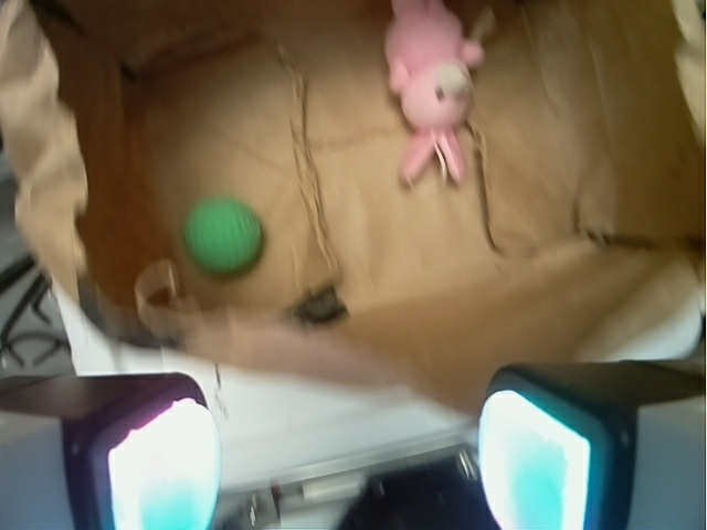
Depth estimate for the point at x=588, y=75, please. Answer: approximately 0.206 m
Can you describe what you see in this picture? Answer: I'm looking down into a creased brown paper bag that holds a pink stuffed toy, a green ball and a few small items, with my two gripper fingers at the bottom of the view.
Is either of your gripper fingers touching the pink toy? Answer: No, neither is.
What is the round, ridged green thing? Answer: A ball
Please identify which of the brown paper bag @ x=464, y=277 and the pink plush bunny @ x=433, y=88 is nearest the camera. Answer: the pink plush bunny
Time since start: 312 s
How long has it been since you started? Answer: It has been 312 seconds since I started.
